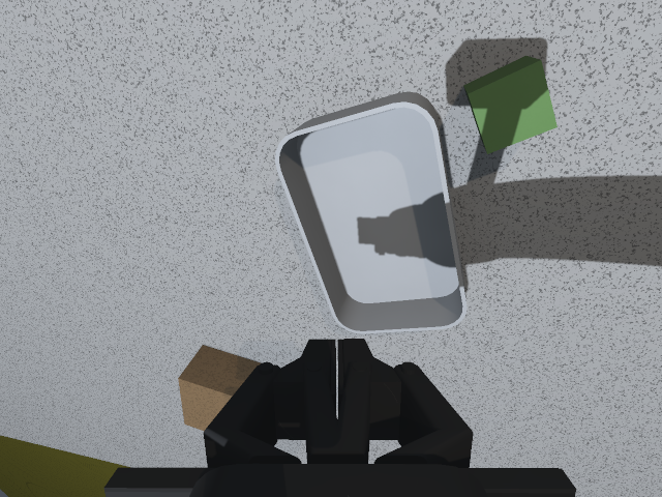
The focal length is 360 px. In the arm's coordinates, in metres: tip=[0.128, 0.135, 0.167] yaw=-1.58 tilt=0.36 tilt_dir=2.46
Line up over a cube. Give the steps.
Cube: pixel (511, 104)
Spot straight below the gripper: (381, 209)
Error right in the picture ≈ 0.061 m
Error up in the picture ≈ 0.077 m
Picture right, in the arm's axes = (cos(yaw), sin(yaw)) = (cos(-1.58), sin(-1.58)) = (-0.009, -1.000)
Picture up, in the arm's axes = (-sin(yaw), cos(yaw)) = (1.000, -0.009)
Move = error right · picture right + error up · picture up = 0.061 · (-0.009, -1.000) + 0.077 · (1.000, -0.009) = (0.076, -0.062) m
Goal = tip + move = (0.128, 0.135) + (0.076, -0.062) = (0.204, 0.073) m
Length of the move = √(0.076² + (-0.062)²) = 0.098 m
Lined up before moving (within 0.02 m)? 0.098 ≥ 0.02, so no
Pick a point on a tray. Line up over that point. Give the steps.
Tray: pixel (378, 214)
Spot straight below the gripper: (381, 209)
Error right in the picture ≈ -0.003 m
Error up in the picture ≈ -0.004 m
Picture right, in the arm's axes = (cos(yaw), sin(yaw)) = (cos(-1.58), sin(-1.58)) = (-0.009, -1.000)
Picture up, in the arm's axes = (-sin(yaw), cos(yaw)) = (1.000, -0.009)
Move = error right · picture right + error up · picture up = -0.003 · (-0.009, -1.000) + (-0.004) · (1.000, -0.009) = (-0.004, 0.003) m
Goal = tip + move = (0.128, 0.135) + (-0.004, 0.003) = (0.124, 0.138) m
Length of the move = √((-0.004)² + 0.003²) = 0.005 m
Lined up before moving (within 0.02 m)? 0.005 < 0.02, so yes
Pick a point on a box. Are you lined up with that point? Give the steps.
Box: pixel (211, 384)
Spot straight below the gripper: (381, 209)
Error right in the picture ≈ -0.150 m
Error up in the picture ≈ -0.185 m
Picture right, in the arm's axes = (cos(yaw), sin(yaw)) = (cos(-1.58), sin(-1.58)) = (-0.009, -1.000)
Picture up, in the arm's axes = (-sin(yaw), cos(yaw)) = (1.000, -0.009)
Move = error right · picture right + error up · picture up = -0.150 · (-0.009, -1.000) + (-0.185) · (1.000, -0.009) = (-0.184, 0.152) m
Goal = tip + move = (0.128, 0.135) + (-0.184, 0.152) = (-0.056, 0.287) m
Length of the move = √((-0.184)² + 0.152²) = 0.239 m
Lined up (within 0.02 m)? 0.239 ≥ 0.02, so no
